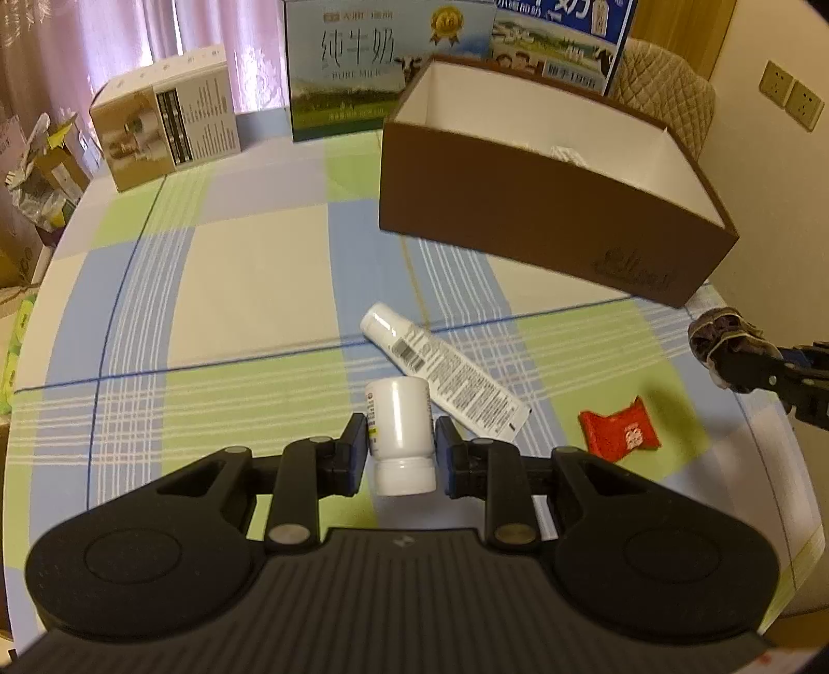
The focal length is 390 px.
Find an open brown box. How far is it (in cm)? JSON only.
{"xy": [548, 218], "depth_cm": 30.8}
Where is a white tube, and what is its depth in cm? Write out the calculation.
Pixel: (445, 376)
Edge pixels: (366, 312), (517, 433)
Size in the image = √((517 − 366)² + (433 − 312)²) = 193 px
Actual size ≈ 14.0 cm
Depth = focal length × actual size / size in the image = 390 × 14.0 / 193 = 28.3 cm
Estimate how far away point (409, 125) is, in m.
0.269
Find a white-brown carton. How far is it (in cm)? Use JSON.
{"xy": [166, 120], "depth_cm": 34.6}
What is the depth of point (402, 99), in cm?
32.2
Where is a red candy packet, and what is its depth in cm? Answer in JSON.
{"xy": [618, 432], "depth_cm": 24.6}
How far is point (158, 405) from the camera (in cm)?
25.0
